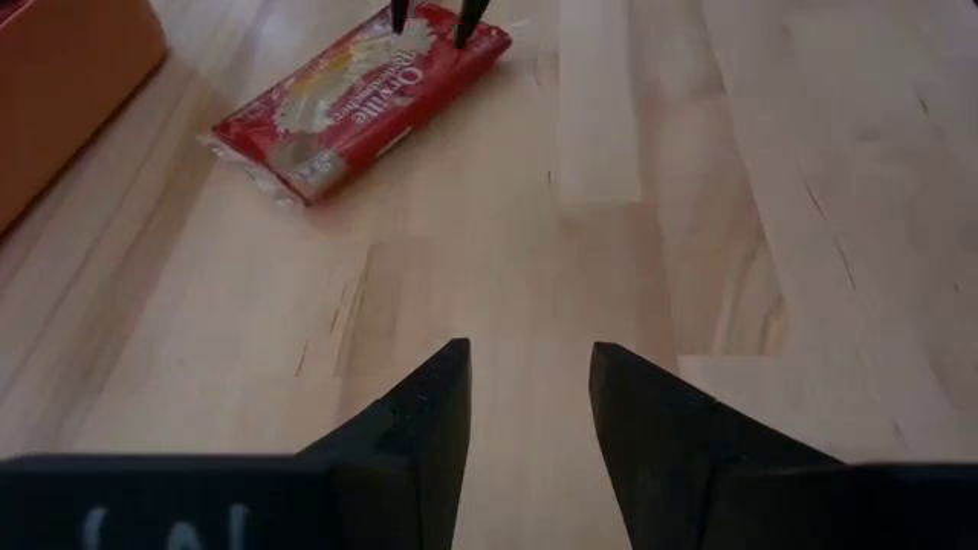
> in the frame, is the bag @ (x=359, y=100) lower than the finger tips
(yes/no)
no
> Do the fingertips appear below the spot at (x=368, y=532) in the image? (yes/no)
no
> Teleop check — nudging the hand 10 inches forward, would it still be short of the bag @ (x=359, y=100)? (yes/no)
no
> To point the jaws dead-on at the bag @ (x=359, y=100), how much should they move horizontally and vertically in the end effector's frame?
left 8.7 centimeters / up 5.6 centimeters
